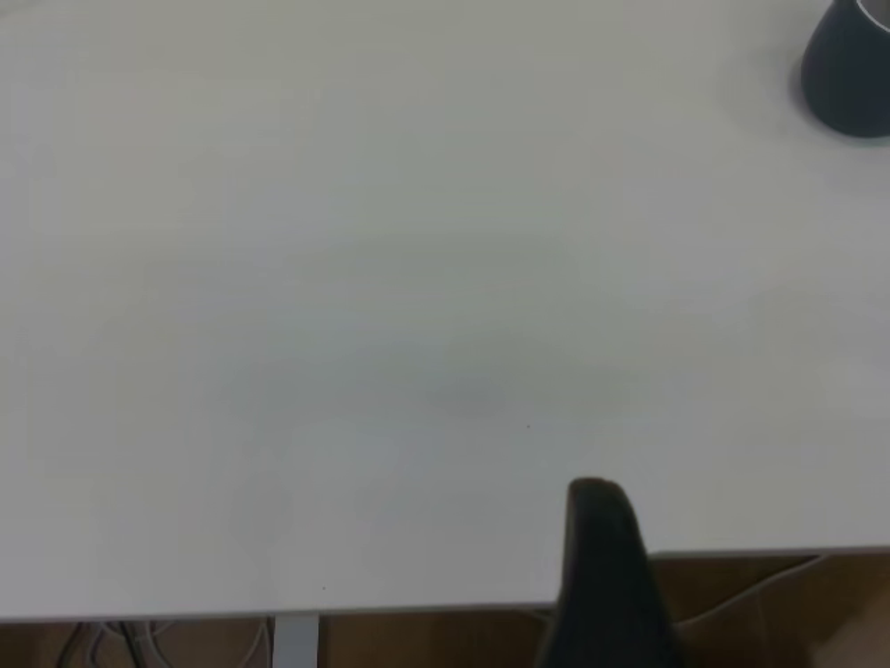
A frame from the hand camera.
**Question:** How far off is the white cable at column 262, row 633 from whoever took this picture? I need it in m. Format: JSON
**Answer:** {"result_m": 1.207}

